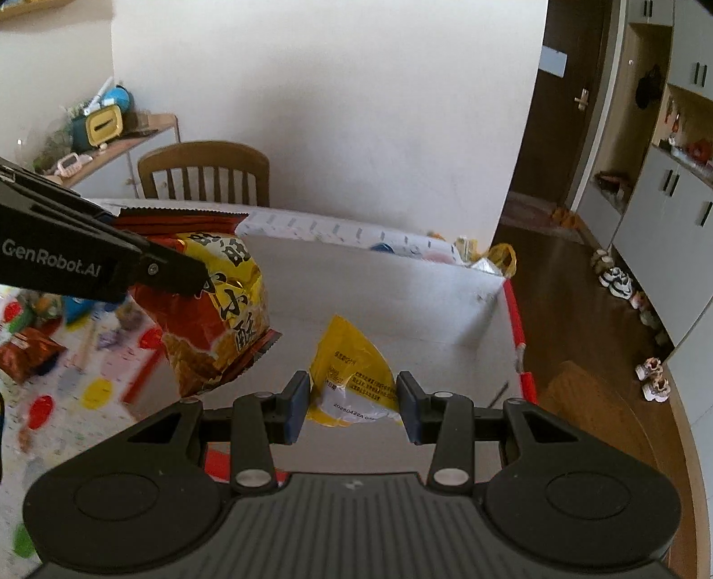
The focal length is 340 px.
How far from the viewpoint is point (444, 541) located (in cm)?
3.9

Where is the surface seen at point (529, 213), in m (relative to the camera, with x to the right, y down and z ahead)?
(1.380, -0.615, 2.389)

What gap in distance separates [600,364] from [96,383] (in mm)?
1798

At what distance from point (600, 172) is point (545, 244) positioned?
0.912 meters

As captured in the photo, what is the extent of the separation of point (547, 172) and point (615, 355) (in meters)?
1.717

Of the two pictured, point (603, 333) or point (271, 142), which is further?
point (603, 333)

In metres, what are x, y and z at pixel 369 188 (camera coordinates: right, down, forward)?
(0.048, -0.366, 1.185)

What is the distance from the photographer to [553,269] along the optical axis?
1847mm

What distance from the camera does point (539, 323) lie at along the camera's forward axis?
4.837ft

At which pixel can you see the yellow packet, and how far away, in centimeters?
(354,377), 13.1 centimeters

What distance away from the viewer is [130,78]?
945 millimetres

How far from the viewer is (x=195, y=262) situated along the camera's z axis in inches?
5.55

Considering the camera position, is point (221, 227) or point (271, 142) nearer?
point (221, 227)

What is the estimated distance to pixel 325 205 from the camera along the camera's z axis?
1261 mm

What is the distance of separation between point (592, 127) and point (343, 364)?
2.931 metres

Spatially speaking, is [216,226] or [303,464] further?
[303,464]

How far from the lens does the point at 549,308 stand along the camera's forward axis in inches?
61.68

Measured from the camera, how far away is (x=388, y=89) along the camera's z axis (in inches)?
37.13
